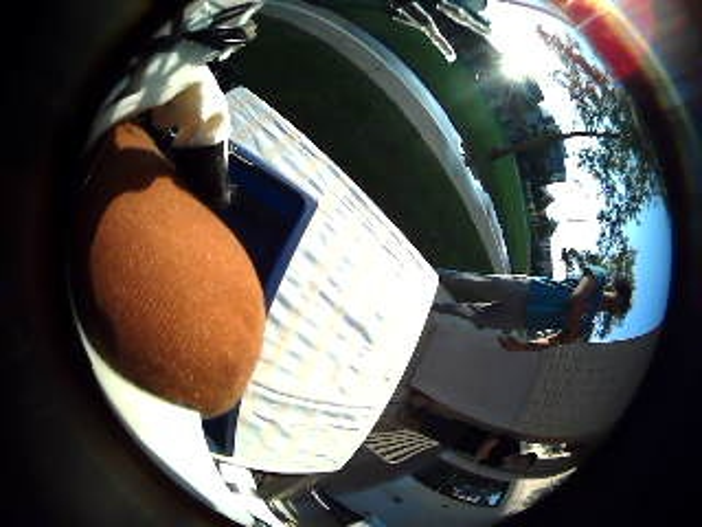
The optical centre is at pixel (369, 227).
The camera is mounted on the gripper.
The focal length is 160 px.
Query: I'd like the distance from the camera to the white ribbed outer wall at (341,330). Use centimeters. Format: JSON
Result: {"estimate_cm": 28.2}
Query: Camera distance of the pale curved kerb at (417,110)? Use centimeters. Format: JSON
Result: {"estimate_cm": 187.1}
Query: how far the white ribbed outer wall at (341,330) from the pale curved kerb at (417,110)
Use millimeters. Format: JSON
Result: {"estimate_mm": 2685}
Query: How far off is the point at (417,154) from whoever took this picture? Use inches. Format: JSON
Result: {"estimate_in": 73.5}
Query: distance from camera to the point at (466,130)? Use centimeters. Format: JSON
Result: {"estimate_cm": 295.0}
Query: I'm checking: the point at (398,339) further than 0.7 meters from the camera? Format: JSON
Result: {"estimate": false}
